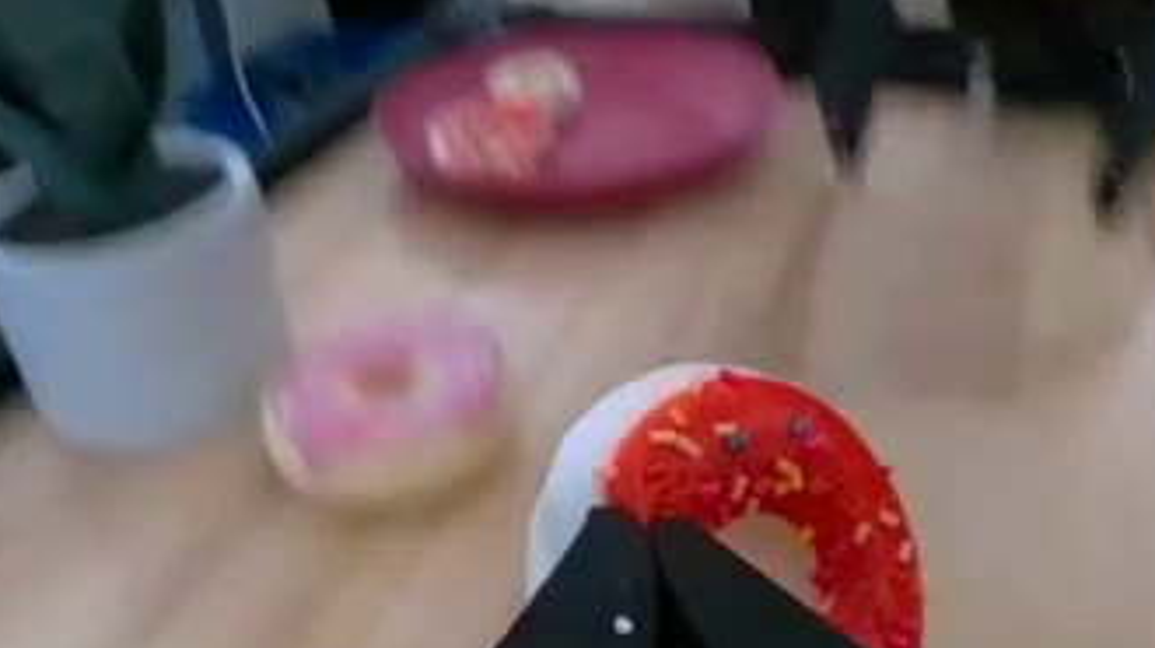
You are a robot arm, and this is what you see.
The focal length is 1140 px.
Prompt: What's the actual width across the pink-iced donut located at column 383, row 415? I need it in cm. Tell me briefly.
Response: Around 7.3 centimetres across.

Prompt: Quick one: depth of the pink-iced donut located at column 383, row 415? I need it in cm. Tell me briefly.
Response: Around 34.0 centimetres.

